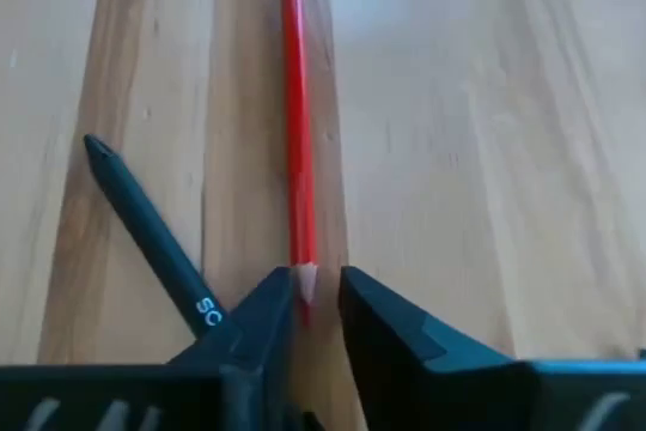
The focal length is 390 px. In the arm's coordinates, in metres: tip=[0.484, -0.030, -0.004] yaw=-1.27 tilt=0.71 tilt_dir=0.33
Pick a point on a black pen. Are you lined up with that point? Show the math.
Black pen: at (202, 313)
Spot straight below the gripper: (321, 281)
Error right in the image ~ -0.032 m
Error up in the image ~ -0.009 m
Image right, in the arm's axes = (cos(yaw), sin(yaw)) = (cos(-1.27), sin(-1.27)) = (0.296, -0.955)
Image up, in the arm's axes = (-sin(yaw), cos(yaw)) = (0.955, 0.296)
Move = error right * image right + error up * image up = -0.032 * (0.296, -0.955) + (-0.009) * (0.955, 0.296) = (-0.018, 0.028) m
Target = tip + move = (0.484, -0.030) + (-0.018, 0.028) = (0.466, -0.002) m
Distance to move = sqrt((-0.018)**2 + 0.028**2) = 0.033 m
Lined up (within 0.02 m)? 0.033 >= 0.02, so no
